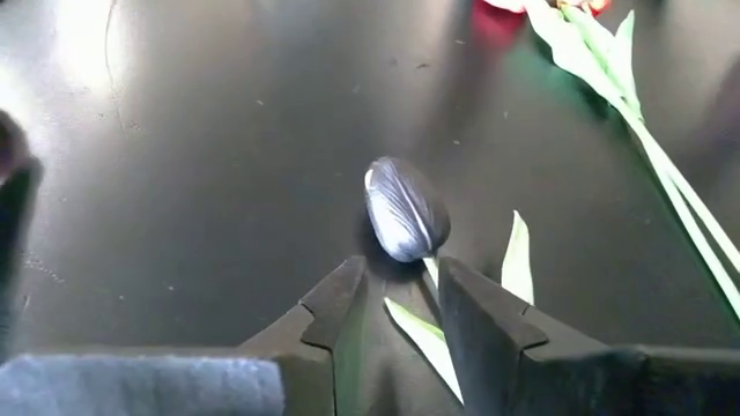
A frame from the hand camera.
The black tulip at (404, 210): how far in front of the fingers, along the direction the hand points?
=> Something like 4.3cm.
